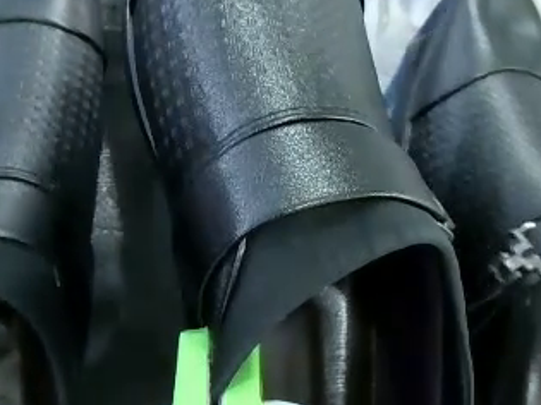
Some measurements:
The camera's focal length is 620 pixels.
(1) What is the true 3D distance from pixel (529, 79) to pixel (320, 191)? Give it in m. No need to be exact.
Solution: 0.19 m
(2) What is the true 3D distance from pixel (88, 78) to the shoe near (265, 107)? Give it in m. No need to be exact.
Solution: 0.11 m
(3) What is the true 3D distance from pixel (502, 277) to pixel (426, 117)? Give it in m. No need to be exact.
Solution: 0.09 m
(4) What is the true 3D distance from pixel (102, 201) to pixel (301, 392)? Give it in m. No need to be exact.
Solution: 0.14 m
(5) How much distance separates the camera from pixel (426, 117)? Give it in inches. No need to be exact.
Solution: 11 in
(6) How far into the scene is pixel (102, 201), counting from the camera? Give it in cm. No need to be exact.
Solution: 26 cm
